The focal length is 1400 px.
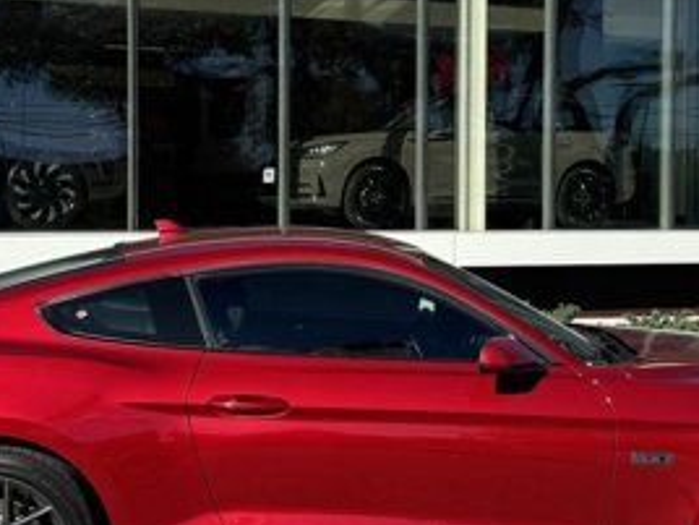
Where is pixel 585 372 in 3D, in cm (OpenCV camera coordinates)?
(84, 39, 499)

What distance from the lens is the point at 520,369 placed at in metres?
4.88

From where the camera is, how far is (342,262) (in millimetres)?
5130

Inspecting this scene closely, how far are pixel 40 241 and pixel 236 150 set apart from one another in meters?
2.41

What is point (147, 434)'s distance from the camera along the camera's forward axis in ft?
15.8

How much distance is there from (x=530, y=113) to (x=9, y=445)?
11.9m

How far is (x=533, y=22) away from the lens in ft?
52.9

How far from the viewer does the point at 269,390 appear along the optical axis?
16.0 feet

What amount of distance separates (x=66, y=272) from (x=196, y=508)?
1.03 metres

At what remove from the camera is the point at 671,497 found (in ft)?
16.0

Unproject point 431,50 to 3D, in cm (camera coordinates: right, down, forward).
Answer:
(92, -236, 1562)

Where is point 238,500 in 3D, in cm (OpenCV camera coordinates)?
(-38, 82, 485)

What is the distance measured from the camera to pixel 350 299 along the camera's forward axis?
512cm

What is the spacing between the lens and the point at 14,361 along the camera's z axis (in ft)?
16.0

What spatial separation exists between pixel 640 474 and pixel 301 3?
10831 mm

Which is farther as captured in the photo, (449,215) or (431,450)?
(449,215)

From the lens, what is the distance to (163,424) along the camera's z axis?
483cm

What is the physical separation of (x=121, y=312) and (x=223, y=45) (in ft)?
32.7

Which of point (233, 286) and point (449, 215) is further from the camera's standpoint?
point (449, 215)

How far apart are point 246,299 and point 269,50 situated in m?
10.1

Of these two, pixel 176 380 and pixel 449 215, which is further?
pixel 449 215
